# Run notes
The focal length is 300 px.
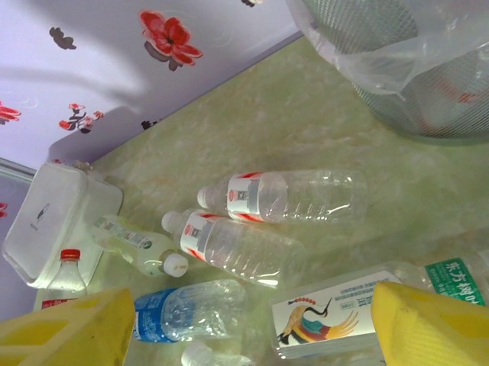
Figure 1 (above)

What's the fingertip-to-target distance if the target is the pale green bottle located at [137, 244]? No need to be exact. 38 cm
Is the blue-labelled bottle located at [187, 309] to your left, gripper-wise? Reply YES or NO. YES
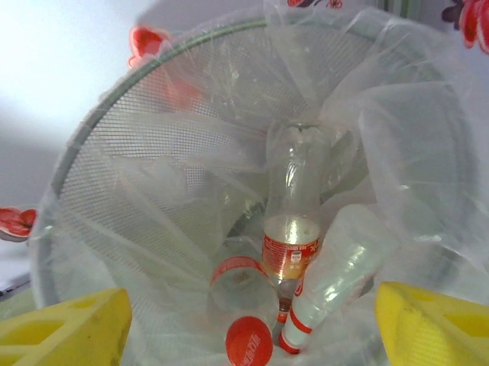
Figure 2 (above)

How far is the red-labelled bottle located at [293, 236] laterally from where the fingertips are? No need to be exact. right 4 cm
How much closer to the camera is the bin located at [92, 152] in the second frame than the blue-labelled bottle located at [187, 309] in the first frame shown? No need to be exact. 12 cm
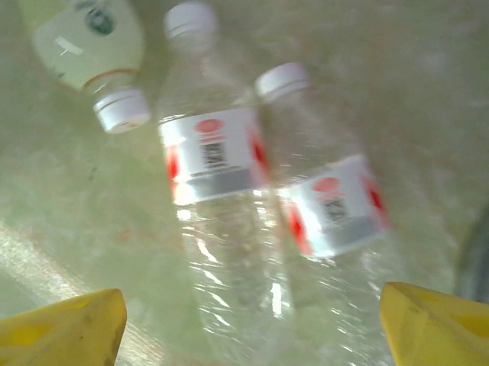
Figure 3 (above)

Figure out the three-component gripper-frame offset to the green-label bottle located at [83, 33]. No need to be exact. left 9 cm; up 8 cm; forward 11 cm
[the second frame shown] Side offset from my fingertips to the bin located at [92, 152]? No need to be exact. left 13 cm
